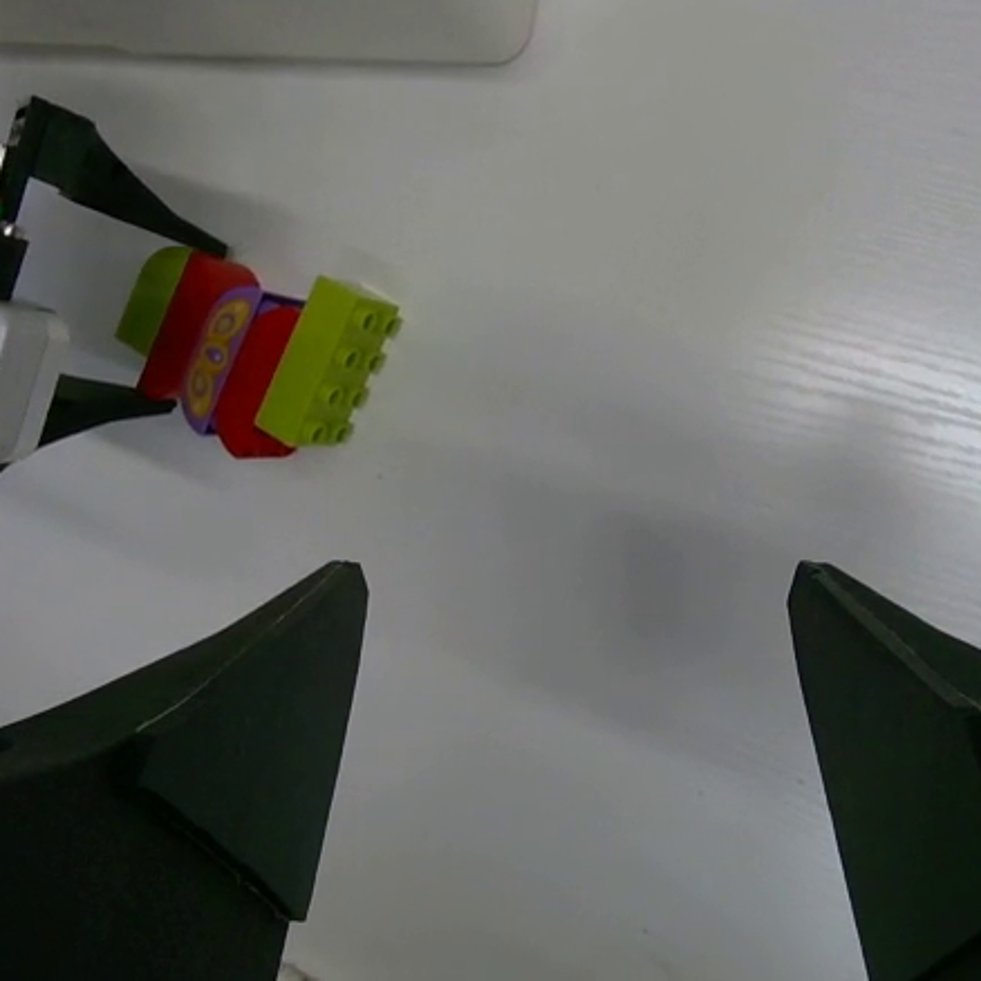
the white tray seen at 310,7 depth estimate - 11.5 in
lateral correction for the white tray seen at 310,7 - left
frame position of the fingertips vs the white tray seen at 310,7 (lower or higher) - lower
